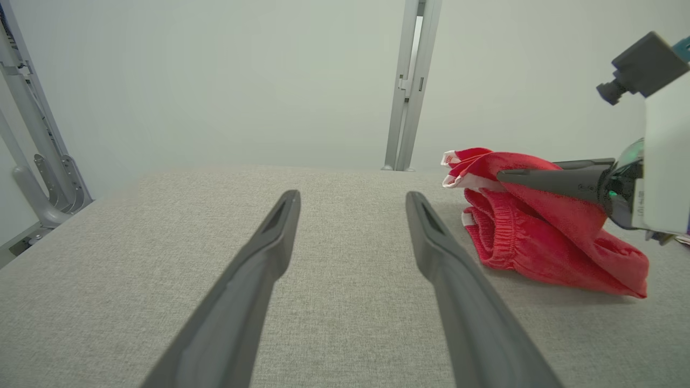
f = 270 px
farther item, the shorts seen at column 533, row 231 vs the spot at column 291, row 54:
spot at column 291, row 54
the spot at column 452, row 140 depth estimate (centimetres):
76.7
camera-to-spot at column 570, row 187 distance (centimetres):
21.1
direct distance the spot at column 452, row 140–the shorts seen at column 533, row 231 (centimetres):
57.1
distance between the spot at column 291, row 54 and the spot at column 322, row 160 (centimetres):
30.0
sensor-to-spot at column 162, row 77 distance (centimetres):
68.6
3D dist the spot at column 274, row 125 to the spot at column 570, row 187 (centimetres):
69.0
